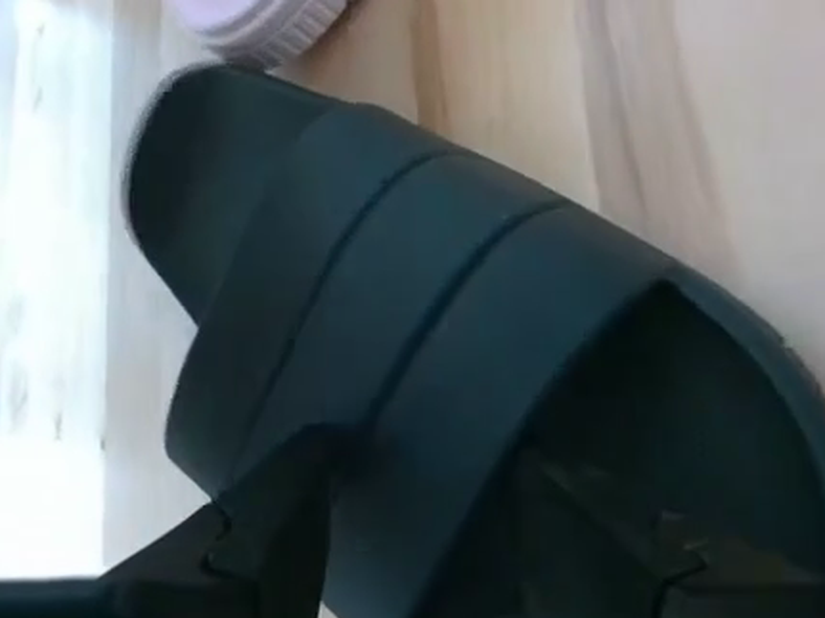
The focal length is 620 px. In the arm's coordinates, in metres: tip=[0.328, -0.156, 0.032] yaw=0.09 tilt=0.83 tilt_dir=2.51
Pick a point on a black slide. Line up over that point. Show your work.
Black slide: at (429, 309)
Going straight down, the gripper lands at: (418, 458)
Gap right in the image: about 0.002 m
Gap up in the image: about 0.026 m
Image right, in the arm's axes = (cos(yaw), sin(yaw)) = (cos(0.09), sin(0.09)) = (0.996, 0.090)
Image up, in the arm's axes = (-sin(yaw), cos(yaw)) = (-0.090, 0.996)
Move = gap right * image right + gap up * image up = 0.002 * (0.996, 0.090) + 0.026 * (-0.090, 0.996) = (0.000, 0.026) m
Goal = tip + move = (0.328, -0.156) + (0.000, 0.026) = (0.328, -0.130) m
Length of the move = sqrt(0.000^2 + 0.026^2) = 0.026 m
Lined up before the move (within 0.02 m)? 0.026 >= 0.02, so no
